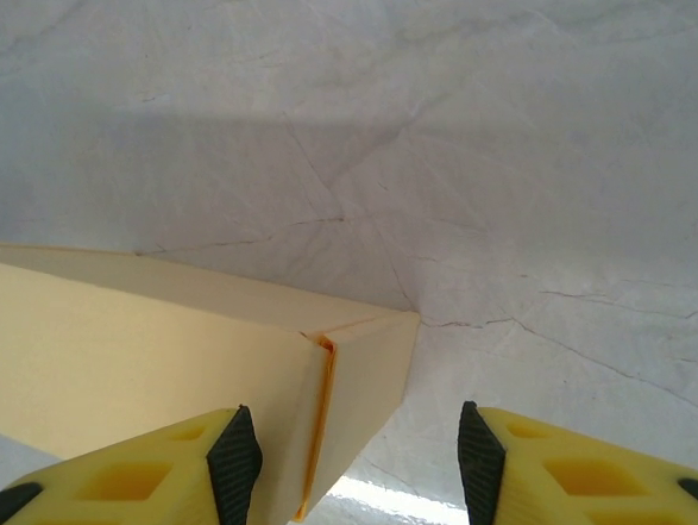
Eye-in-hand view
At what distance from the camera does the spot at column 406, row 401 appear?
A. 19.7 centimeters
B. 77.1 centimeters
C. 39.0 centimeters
A
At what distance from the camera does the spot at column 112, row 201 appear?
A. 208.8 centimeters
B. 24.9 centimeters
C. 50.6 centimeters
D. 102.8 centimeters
B
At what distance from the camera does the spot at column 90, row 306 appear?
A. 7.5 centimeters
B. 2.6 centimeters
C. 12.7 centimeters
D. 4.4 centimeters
C
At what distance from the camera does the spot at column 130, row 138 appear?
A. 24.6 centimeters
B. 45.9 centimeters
A
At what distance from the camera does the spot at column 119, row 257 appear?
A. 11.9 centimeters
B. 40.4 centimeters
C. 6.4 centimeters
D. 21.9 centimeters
D
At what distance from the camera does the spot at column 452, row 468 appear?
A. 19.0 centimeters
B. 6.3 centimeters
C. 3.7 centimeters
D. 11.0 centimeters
A
